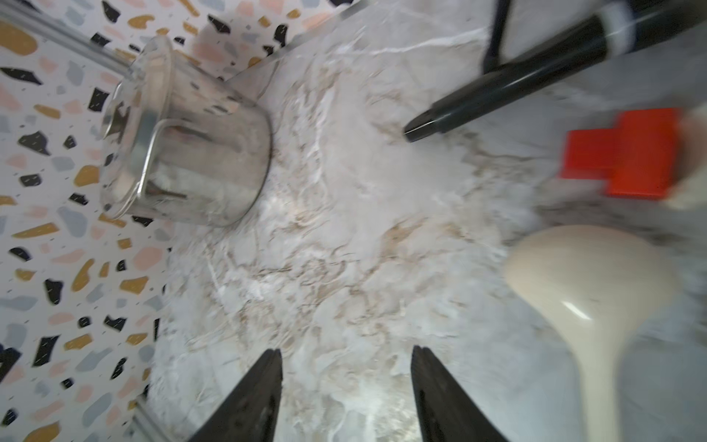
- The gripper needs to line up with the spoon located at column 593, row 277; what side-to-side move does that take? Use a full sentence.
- The left/right displacement of the spoon located at column 593, row 277 relative to the tool tip is 15.5 cm right.
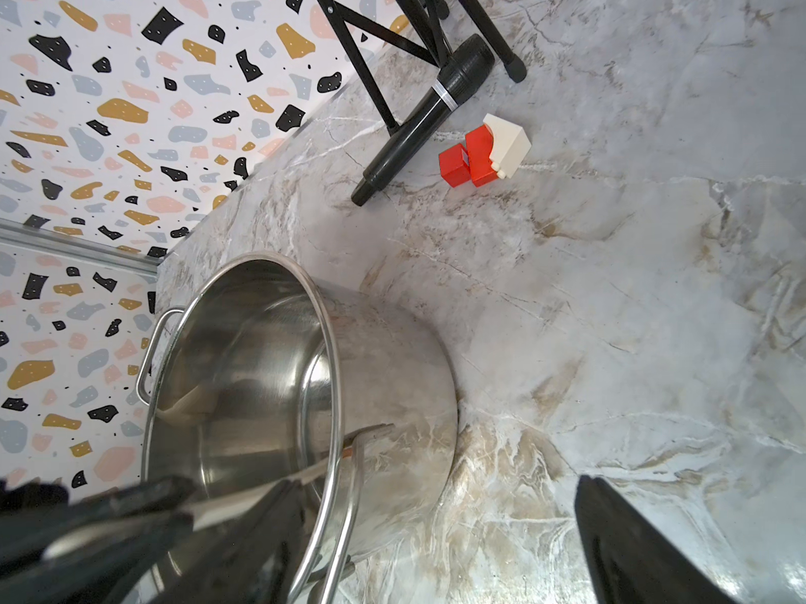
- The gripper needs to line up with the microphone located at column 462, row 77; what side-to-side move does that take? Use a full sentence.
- The left/right displacement of the microphone located at column 462, row 77 relative to the tool tip is 1.8 cm right.
